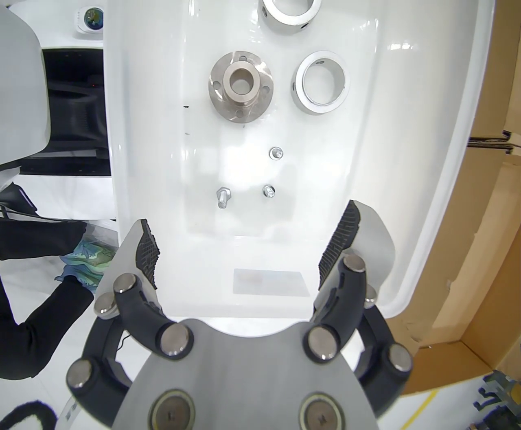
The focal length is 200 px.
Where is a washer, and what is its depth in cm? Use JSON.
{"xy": [320, 58], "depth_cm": 15.8}
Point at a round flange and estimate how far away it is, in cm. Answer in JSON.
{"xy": [241, 81], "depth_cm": 15.5}
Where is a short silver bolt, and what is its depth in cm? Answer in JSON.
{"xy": [223, 193], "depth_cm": 20.0}
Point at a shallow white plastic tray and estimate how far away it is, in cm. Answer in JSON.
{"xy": [389, 150], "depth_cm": 19.6}
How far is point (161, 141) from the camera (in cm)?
18.5
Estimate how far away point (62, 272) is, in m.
1.011
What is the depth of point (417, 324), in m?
0.208
